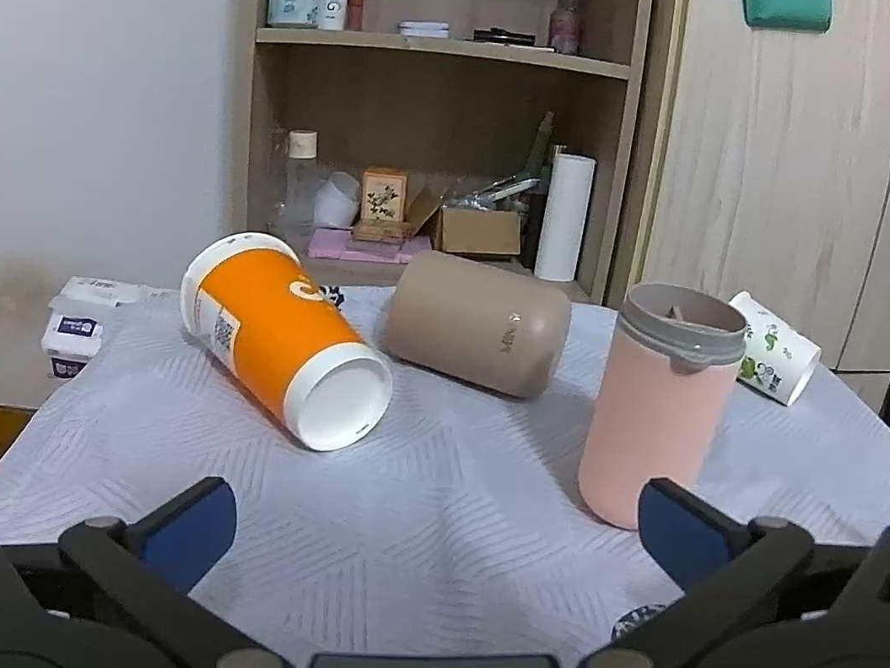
If the beige MINISO cup located at column 490, row 328 is struck on the side facing away from the orange cup located at column 251, row 305, which way does it get knocked from the camera's view, right or left? Return JSON. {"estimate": "left"}
Which object has less sideways clearance from the picture's left border, the pink cup located at column 677, row 346 or the beige MINISO cup located at column 490, row 328? Return JSON. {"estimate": "the beige MINISO cup"}
To slide the pink cup located at column 677, row 346 toward the orange cup located at column 251, row 305, which way should I push it, left or right, from the camera's view? Return JSON. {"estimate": "left"}
If you set aside whichever of the pink cup located at column 677, row 346 and the beige MINISO cup located at column 490, row 328 is farther from the camera, is the pink cup located at column 677, row 346 what remains? Return JSON. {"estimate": "yes"}
